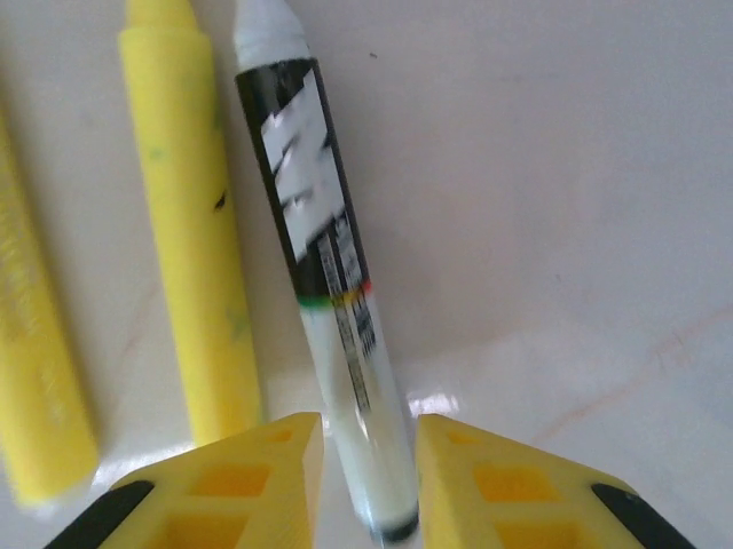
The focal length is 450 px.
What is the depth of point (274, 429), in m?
0.081
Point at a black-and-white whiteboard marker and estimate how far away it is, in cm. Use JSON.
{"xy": [278, 82], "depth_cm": 7.5}
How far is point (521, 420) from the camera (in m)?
0.115
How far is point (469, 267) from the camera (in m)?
0.102
